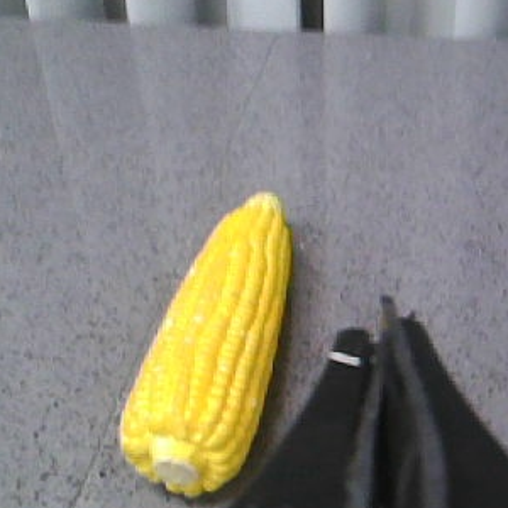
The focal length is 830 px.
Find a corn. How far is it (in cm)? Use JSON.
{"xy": [192, 414], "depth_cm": 31.0}
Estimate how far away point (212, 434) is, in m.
0.310
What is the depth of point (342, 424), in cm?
8.6
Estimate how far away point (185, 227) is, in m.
0.477
